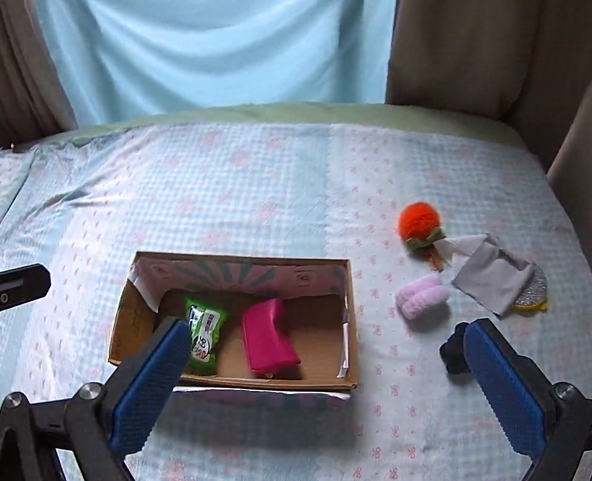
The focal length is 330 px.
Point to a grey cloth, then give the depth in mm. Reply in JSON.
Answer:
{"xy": [493, 272], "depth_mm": 477}

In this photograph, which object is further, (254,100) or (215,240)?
(254,100)

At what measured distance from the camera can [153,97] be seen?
105.5 cm

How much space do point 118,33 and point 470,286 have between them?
4.142ft

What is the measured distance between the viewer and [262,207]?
0.61m

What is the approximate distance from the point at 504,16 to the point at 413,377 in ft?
2.57

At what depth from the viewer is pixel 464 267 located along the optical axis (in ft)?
1.59

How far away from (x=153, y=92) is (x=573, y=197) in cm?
144.1

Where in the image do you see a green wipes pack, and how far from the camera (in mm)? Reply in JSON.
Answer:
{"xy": [205, 333], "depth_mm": 432}

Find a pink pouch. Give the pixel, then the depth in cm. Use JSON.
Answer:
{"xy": [267, 337], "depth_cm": 41.7}

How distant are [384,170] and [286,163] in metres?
0.20

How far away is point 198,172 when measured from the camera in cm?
68.2

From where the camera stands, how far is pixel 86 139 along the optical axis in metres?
0.83

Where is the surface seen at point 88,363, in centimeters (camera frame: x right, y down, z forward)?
(-36.3, 21.2, 44.6)

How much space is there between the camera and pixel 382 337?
0.45 meters

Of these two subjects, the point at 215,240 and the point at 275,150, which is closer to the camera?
the point at 215,240

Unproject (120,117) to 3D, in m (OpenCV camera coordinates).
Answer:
(-0.735, -0.497, 1.127)

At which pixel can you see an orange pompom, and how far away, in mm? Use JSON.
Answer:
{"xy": [420, 220], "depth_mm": 499}

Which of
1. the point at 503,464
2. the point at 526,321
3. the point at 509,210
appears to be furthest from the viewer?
the point at 509,210

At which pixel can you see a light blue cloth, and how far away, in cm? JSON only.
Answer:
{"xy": [219, 17], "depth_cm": 80.5}

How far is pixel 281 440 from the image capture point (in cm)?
37.5

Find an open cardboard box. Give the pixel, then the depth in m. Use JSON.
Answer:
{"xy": [125, 321], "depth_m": 0.401}

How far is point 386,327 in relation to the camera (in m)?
0.46
